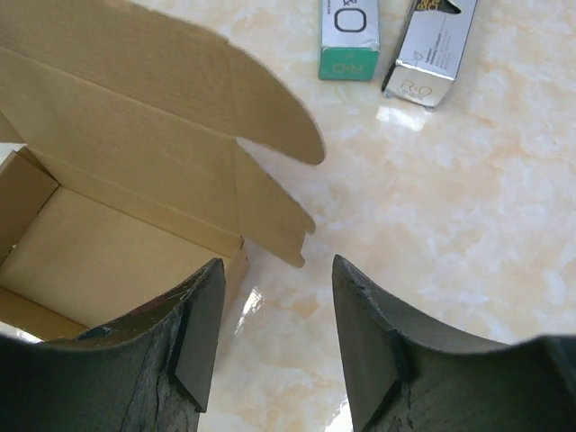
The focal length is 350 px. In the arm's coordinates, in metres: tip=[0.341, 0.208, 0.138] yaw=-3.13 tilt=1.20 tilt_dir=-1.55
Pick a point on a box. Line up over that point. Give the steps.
Box: pixel (423, 72)
Spot straight below the gripper: (284, 298)
Offset right in the picture ≈ 0.108 m
Offset up in the picture ≈ 0.166 m
Picture right, in the arm's axes = (cos(yaw), sin(yaw)) = (cos(-3.13), sin(-3.13)) = (-1.000, -0.012)
Picture up, in the arm's axes = (-sin(yaw), cos(yaw)) = (0.012, -1.000)
Move = offset right × picture right + offset up × picture up = 0.108 × (-1.000, -0.012) + 0.166 × (0.012, -1.000) = (-0.106, -0.167) m
New position = tip + move = (0.341, 0.208) + (-0.106, -0.167) = (0.235, 0.041) m
Length of the move = √((-0.106)² + (-0.167)²) = 0.198 m
Lined up to begin with (within 0.02 m)? 0.198 ≥ 0.02, so no
